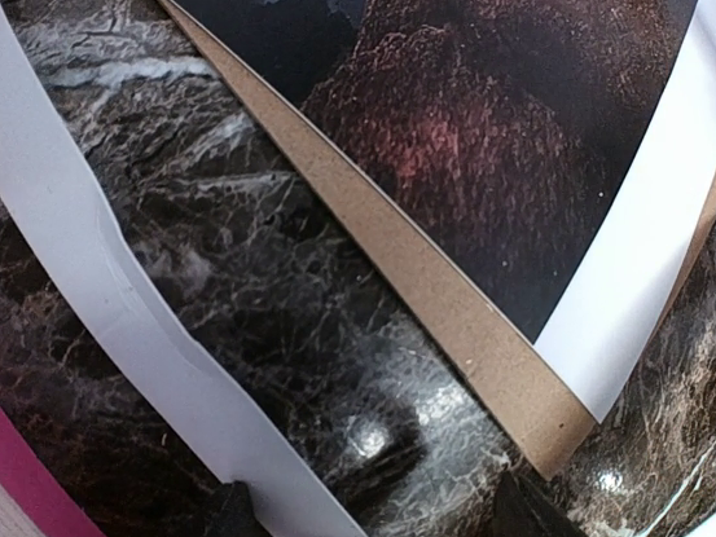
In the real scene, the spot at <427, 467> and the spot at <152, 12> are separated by 13.6 cm, point to point.
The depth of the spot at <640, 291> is 13.4 cm.
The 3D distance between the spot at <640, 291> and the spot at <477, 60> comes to 9.6 cm.
